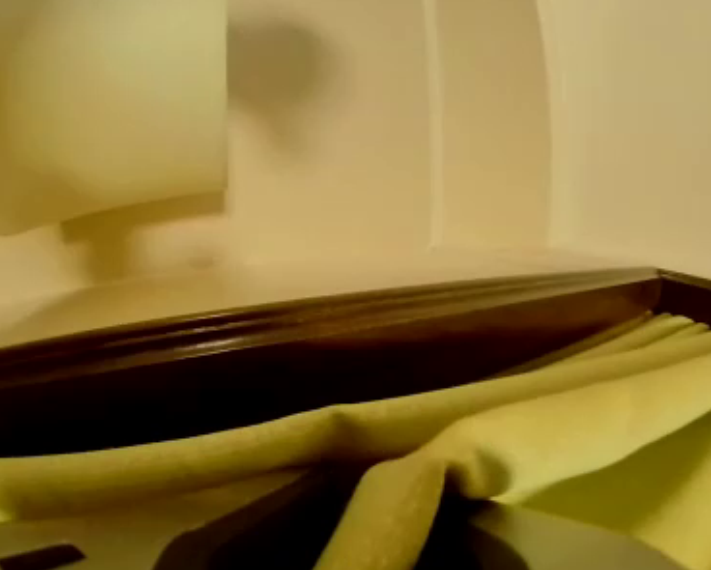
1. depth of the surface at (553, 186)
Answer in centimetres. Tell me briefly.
107.2 cm from the camera.
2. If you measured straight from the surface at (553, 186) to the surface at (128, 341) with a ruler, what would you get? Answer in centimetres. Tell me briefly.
The distance is about 141.1 cm.
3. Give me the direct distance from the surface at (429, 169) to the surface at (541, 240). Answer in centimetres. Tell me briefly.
Estimated: 64.7 cm.
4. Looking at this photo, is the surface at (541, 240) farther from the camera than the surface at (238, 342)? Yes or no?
yes
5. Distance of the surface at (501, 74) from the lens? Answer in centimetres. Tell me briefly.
The depth is 86.4 cm.
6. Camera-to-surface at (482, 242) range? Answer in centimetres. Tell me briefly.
Approximately 94.8 cm.
